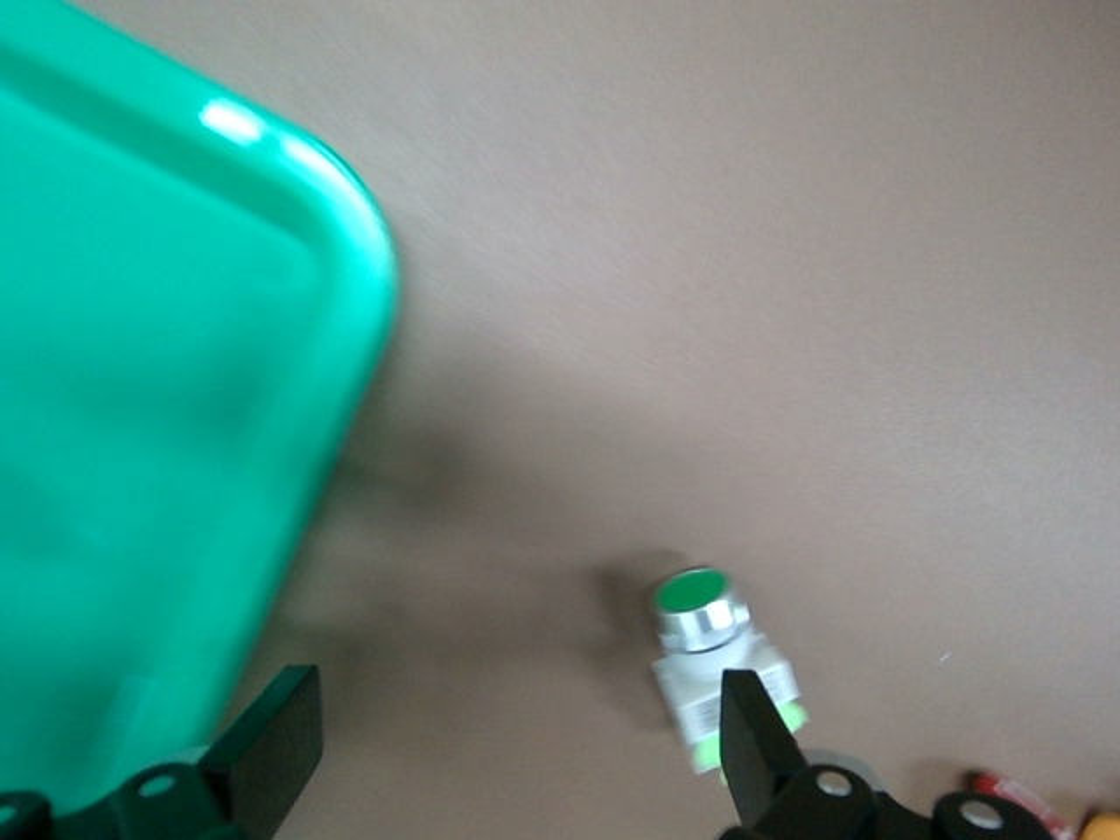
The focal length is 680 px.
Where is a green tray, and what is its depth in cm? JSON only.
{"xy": [158, 438], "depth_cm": 19.5}
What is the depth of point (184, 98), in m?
0.16
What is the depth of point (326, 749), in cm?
22.3
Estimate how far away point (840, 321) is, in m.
0.23
